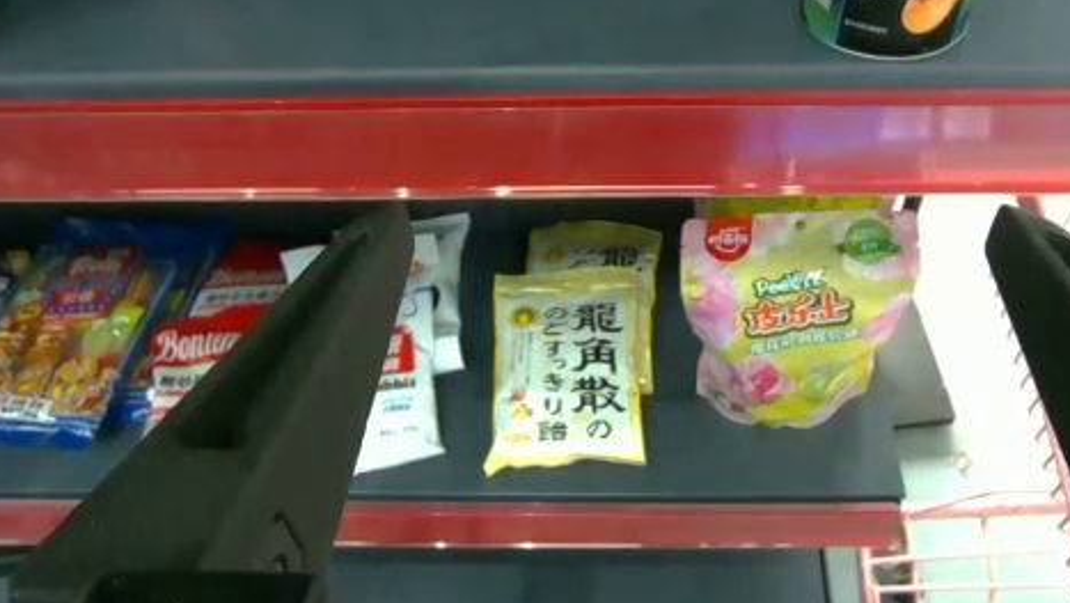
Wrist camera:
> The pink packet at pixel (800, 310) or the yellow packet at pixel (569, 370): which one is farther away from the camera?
the yellow packet
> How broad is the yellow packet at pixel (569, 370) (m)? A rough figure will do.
0.13 meters
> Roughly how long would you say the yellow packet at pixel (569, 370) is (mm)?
189 millimeters
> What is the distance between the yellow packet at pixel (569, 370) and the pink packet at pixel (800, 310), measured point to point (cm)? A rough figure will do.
23 centimeters
